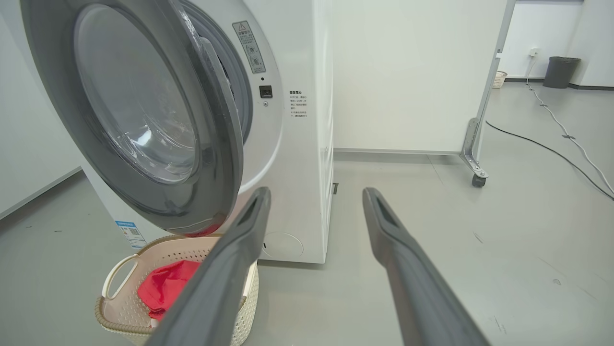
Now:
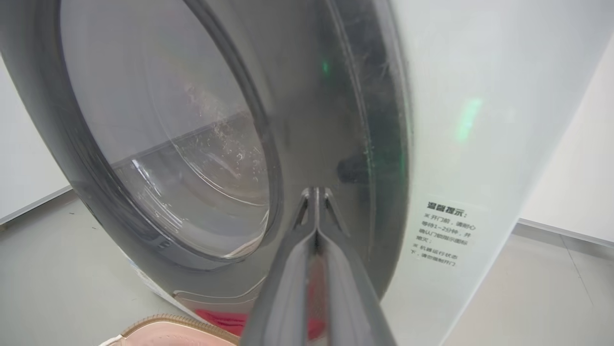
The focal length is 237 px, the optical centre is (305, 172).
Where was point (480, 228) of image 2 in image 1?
[308, 96]
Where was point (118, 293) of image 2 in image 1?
[110, 264]
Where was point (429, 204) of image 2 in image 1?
[289, 92]
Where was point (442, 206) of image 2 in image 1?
[294, 91]
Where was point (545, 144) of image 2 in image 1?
[311, 61]
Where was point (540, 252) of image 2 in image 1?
[419, 171]
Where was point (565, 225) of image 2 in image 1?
[426, 148]
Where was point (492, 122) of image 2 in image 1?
[296, 57]
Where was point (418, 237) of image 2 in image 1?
[291, 108]
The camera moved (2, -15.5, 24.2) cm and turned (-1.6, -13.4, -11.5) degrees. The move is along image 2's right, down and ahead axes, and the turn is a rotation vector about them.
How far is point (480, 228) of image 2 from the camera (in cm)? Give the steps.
Same point in image 1: (308, 96)
Lens distortion: small
Without the rotation = (308, 96) rotated by (1.6, 13.4, 11.5) degrees = (381, 93)
Shift in y = 93 - 228 = -135 px
Pixels from centre = 93 - 172 = -79 px
Depth = (focal length * move down - pixels from centre * move ahead) / shift = (237 * (-15.5) - (-79) * 24.2) / (-135) = (-3673.5 - (-1911.8)) / (-135) = -1761.7 / (-135) = 13.0 cm
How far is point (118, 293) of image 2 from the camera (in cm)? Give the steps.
Same point in image 1: (110, 264)
Lens distortion: too large to triangulate
Depth ~ 57.2 cm
